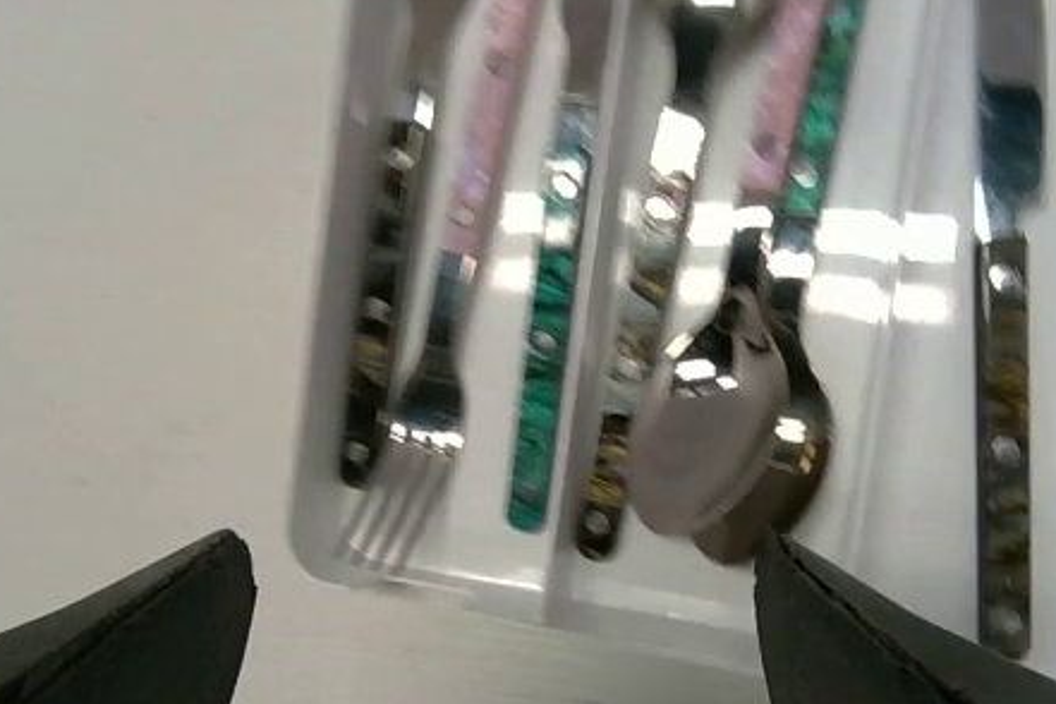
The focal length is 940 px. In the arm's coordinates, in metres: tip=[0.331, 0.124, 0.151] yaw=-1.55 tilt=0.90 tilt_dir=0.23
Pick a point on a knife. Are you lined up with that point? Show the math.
Knife: pixel (1002, 413)
Spot straight below the gripper: (625, 505)
Gap right in the picture ≈ 0.101 m
Gap up in the picture ≈ 0.026 m
Picture right, in the arm's axes = (cos(yaw), sin(yaw)) = (cos(-1.55), sin(-1.55)) = (0.021, -1.000)
Picture up, in the arm's axes = (-sin(yaw), cos(yaw)) = (1.000, 0.021)
Move = gap right · picture right + gap up · picture up = 0.101 · (0.021, -1.000) + 0.026 · (1.000, 0.021) = (0.028, -0.100) m
Goal = tip + move = (0.331, 0.124) + (0.028, -0.100) = (0.359, 0.024) m
Distance to move = √(0.028² + (-0.100)²) = 0.104 m
Lined up (within 0.02 m)? 0.104 ≥ 0.02, so no
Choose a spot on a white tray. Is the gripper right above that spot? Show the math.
White tray: pixel (492, 578)
Spot straight below the gripper: (625, 505)
Gap right in the picture ≈ -0.047 m
Gap up in the picture ≈ -0.026 m
Picture right, in the arm's axes = (cos(yaw), sin(yaw)) = (cos(-1.55), sin(-1.55)) = (0.021, -1.000)
Picture up, in the arm's axes = (-sin(yaw), cos(yaw)) = (1.000, 0.021)
Move = gap right · picture right + gap up · picture up = -0.047 · (0.021, -1.000) + (-0.026) · (1.000, 0.021) = (-0.027, 0.046) m
Goal = tip + move = (0.331, 0.124) + (-0.027, 0.046) = (0.304, 0.170) m
Distance to move = √((-0.027)² + 0.046²) = 0.053 m
Lined up (within 0.02 m)? 0.053 ≥ 0.02, so no
